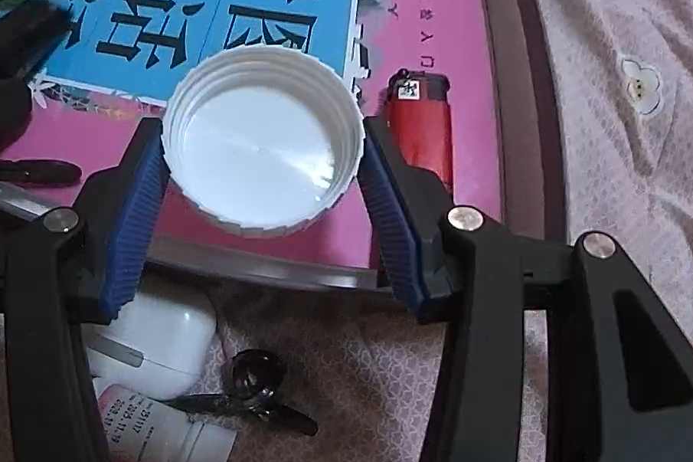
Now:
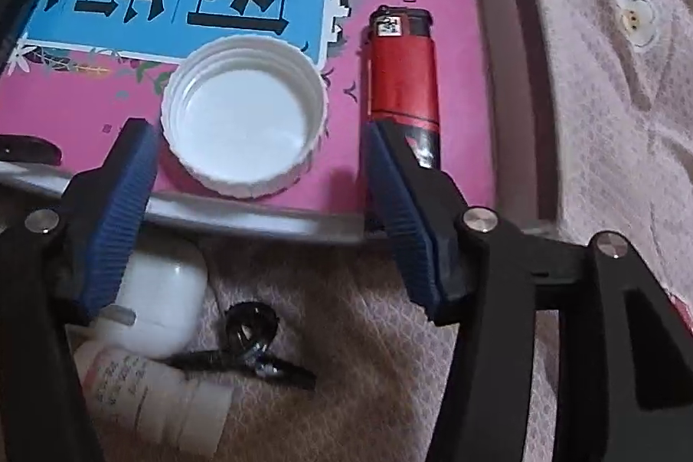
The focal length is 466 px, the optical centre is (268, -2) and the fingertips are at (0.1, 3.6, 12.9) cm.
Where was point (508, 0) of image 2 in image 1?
[521, 66]
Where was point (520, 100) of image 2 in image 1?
[530, 164]
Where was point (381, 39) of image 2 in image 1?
[400, 102]
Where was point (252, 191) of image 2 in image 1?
[264, 234]
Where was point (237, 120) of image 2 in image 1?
[253, 168]
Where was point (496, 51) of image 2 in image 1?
[508, 117]
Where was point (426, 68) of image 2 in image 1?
[442, 132]
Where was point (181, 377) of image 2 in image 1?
[185, 419]
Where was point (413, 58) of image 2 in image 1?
[430, 122]
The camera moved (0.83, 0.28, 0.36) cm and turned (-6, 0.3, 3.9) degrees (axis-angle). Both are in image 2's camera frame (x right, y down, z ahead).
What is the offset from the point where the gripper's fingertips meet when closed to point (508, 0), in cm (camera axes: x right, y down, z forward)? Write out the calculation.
Same point in image 1: (521, 66)
Lens distortion: too large to triangulate
Estimated depth: about 14.7 cm
Right of the camera: about 8.3 cm
Down from the camera: about 0.1 cm
Offset = (right, down, depth) - fingertips = (8.3, 0.1, 14.7) - (0.1, 3.6, 12.9) = (8.2, -3.5, 1.8) cm
Between the fingers? no
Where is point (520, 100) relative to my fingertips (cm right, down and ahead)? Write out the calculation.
Same point in image 1: (530, 164)
Lens distortion: too large to triangulate
Estimated depth: about 12.5 cm
Right of the camera: about 7.7 cm
Down from the camera: about 3.1 cm
Offset = (right, down, depth) - fingertips = (7.7, 3.1, 12.5) - (0.1, 3.6, 12.9) = (7.6, -0.5, -0.4) cm
Between the fingers? no
